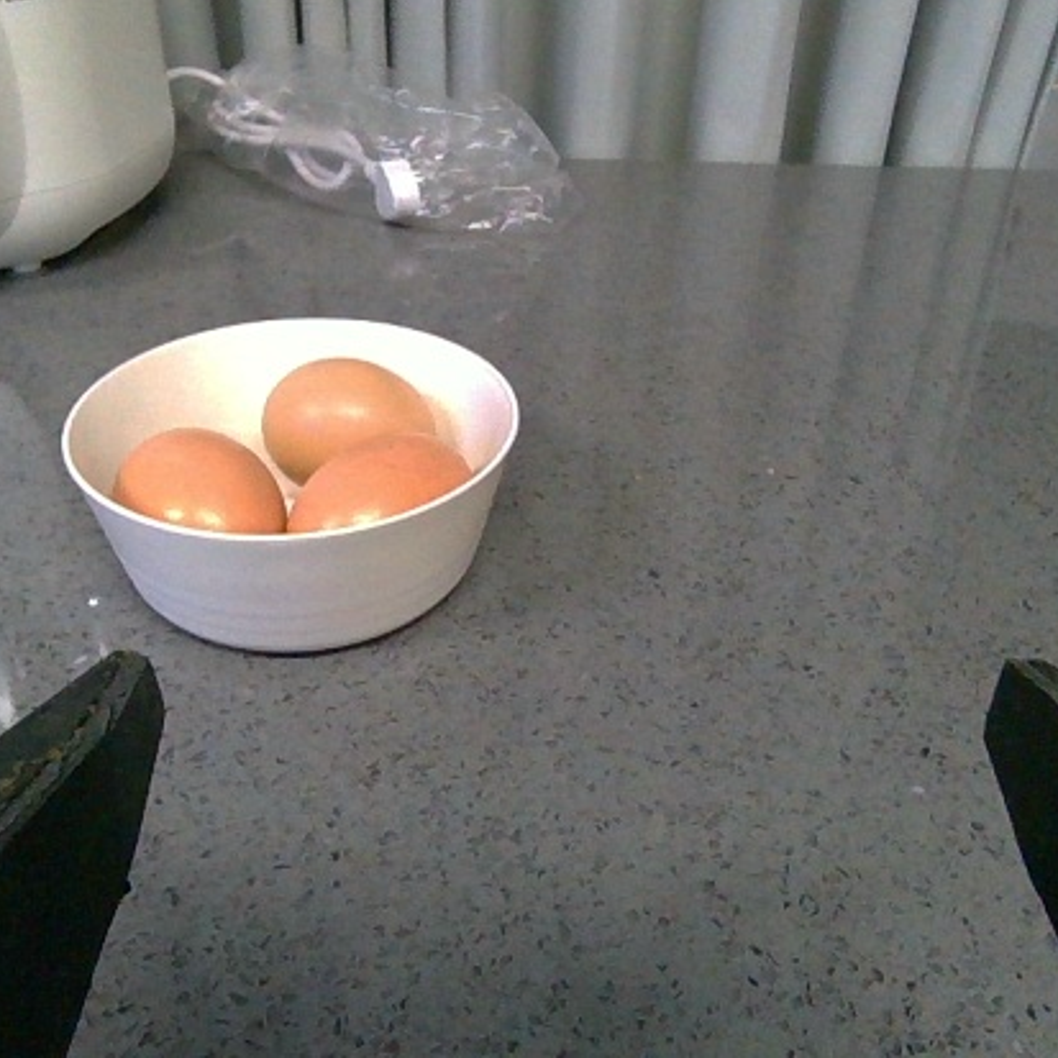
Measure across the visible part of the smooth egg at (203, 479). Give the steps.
Actual size ≈ 4.1 cm
Endpoints: (124, 463), (279, 495)
Size in pixels = sqrt((279 - 124)^2 + (495 - 463)^2) = 158 px
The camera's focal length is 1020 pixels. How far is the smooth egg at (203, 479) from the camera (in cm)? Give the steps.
Distance = focal length * actual size / size in pixels = 1020 * 4.1 / 158 = 26.5 cm
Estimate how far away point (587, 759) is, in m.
0.231
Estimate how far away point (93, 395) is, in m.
0.274
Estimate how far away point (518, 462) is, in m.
0.343
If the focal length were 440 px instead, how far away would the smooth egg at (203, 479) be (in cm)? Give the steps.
Distance = focal length * actual size / size in pixels = 440 * 4.1 / 158 = 11.4 cm
